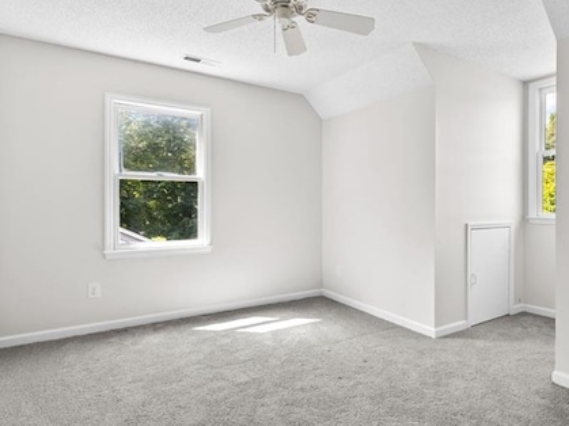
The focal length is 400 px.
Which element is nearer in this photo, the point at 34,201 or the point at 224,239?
the point at 34,201

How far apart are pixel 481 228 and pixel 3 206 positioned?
3995 mm

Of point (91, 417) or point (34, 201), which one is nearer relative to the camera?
point (91, 417)

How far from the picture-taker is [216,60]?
3.61m

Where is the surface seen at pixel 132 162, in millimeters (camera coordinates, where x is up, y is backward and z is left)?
(469, -3803, 1376)

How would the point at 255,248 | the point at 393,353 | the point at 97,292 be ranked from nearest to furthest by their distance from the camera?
the point at 393,353, the point at 97,292, the point at 255,248

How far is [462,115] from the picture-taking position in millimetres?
3404

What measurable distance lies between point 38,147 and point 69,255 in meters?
0.91

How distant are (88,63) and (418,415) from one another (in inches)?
144

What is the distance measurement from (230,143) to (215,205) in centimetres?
67

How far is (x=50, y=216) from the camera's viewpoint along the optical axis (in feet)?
11.3

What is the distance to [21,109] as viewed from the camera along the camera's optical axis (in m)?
3.33

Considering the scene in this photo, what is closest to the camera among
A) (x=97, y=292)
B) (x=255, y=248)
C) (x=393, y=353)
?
(x=393, y=353)

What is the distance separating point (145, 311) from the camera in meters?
3.85

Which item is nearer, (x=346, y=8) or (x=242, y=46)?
(x=346, y=8)

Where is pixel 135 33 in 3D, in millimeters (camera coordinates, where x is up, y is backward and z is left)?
(1354, -3097, 1106)

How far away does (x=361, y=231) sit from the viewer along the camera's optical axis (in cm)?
415

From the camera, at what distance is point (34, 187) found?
11.1 feet

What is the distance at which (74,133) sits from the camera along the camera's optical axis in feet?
11.6

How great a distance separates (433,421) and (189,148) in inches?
125

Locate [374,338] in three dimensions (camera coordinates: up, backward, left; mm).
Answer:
(-1052, -3276, -760)

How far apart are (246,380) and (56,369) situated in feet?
4.33

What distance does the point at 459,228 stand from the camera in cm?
342
